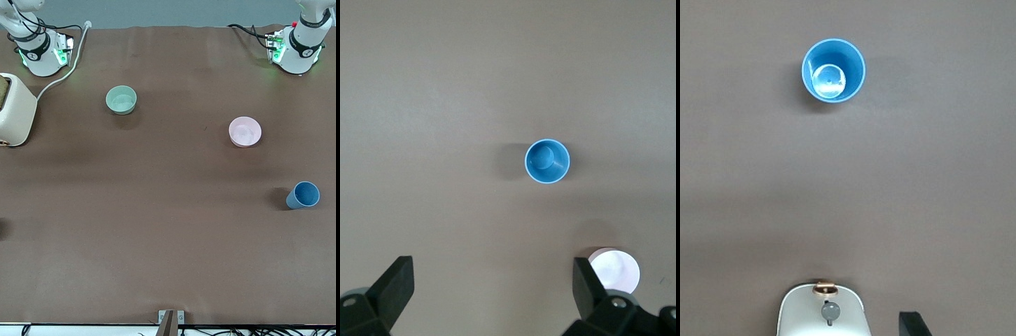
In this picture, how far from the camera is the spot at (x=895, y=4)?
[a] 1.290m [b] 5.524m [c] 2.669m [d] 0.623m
[d] 0.623m
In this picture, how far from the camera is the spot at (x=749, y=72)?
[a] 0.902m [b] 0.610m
[b] 0.610m
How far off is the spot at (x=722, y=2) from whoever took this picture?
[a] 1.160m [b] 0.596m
[b] 0.596m
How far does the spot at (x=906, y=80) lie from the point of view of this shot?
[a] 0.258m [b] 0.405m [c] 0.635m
[c] 0.635m
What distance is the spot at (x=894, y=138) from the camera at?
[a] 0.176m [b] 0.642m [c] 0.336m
[b] 0.642m
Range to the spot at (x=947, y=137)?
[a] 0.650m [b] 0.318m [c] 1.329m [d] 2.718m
[a] 0.650m
